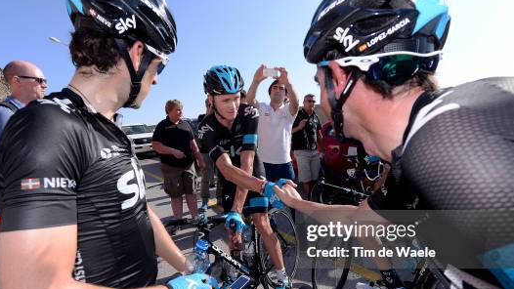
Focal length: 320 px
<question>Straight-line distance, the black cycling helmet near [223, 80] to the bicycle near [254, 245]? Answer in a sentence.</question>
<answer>The Euclidean distance from the black cycling helmet near [223, 80] to the bicycle near [254, 245] measures 3.2 feet.</answer>
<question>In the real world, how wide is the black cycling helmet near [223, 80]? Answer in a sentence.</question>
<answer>Edge to edge, the black cycling helmet near [223, 80] spans 0.7 feet.</answer>
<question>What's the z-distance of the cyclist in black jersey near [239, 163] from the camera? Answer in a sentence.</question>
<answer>The cyclist in black jersey near [239, 163] is at a depth of 6.0 feet.</answer>
